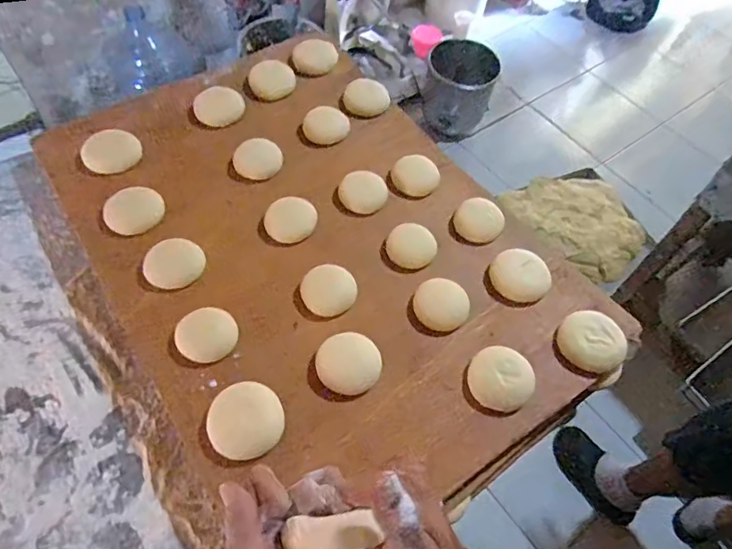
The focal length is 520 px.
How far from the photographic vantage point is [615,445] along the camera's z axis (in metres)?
1.372

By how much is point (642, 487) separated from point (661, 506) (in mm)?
58

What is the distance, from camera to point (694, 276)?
130.1 cm

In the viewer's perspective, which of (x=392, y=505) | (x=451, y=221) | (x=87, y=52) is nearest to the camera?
(x=392, y=505)

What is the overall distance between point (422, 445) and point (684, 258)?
113.8 cm

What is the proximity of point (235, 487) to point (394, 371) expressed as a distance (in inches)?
7.96

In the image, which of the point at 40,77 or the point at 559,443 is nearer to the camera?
the point at 559,443

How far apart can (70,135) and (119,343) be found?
27.0 centimetres

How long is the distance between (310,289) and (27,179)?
0.414m

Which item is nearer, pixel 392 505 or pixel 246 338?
pixel 392 505

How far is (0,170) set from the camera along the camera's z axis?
0.666m

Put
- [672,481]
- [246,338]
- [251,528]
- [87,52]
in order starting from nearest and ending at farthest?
[251,528] < [246,338] < [672,481] < [87,52]

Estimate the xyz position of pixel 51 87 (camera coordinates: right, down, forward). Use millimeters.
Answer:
(-1071, -636, 1783)

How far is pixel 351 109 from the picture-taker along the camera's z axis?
2.276ft

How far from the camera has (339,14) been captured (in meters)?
2.050

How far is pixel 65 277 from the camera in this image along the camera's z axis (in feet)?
1.950

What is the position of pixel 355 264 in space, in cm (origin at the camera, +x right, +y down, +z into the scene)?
(-1.1, -1.1, 56.4)

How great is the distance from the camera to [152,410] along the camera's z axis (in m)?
0.516

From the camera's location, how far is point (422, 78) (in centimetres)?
222.1

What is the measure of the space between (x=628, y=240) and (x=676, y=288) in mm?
365

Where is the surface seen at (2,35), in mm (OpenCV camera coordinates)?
(-1164, -765, 1681)

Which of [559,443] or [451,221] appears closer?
[451,221]

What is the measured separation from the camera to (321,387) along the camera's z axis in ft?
1.606
